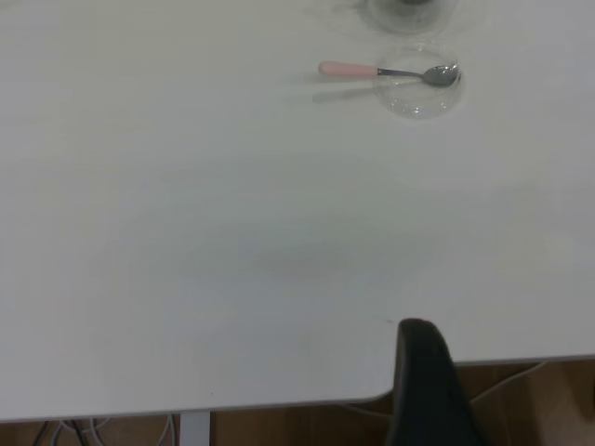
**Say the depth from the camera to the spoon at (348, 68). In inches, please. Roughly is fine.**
Approximately 22 in.

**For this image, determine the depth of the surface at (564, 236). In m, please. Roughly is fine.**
Approximately 0.50 m.

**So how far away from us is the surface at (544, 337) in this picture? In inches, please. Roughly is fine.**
Approximately 18 in.

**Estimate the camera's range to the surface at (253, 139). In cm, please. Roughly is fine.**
Approximately 55 cm.

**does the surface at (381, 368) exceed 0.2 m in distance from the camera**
Yes.

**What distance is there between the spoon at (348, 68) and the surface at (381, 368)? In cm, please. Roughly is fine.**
Approximately 29 cm.

